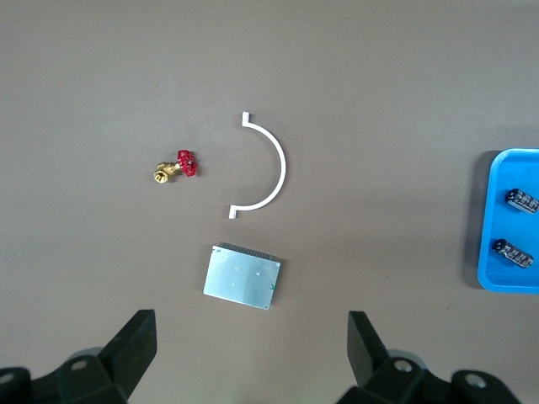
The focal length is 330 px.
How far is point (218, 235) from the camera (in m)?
0.645
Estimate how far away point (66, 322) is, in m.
0.690
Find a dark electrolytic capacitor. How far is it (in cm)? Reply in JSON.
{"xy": [502, 246], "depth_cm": 59.2}
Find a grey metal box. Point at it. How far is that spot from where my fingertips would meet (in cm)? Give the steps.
Where the fingertips would meet: pixel (251, 328), depth ~ 16.4 cm
Grey metal box: pixel (242, 273), depth ~ 61.4 cm
Forward = object depth - fingertip depth = 61.4 - 16.4 = 45.0 cm
Right of the fingertips ~ -4.6 cm
Down from the fingertips ~ 6.6 cm
Distance = sqrt(forward**2 + right**2 + down**2) = sqrt(45.0**2 + (-4.6)**2 + 6.6**2) = 45.7 cm
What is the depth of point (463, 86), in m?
0.580
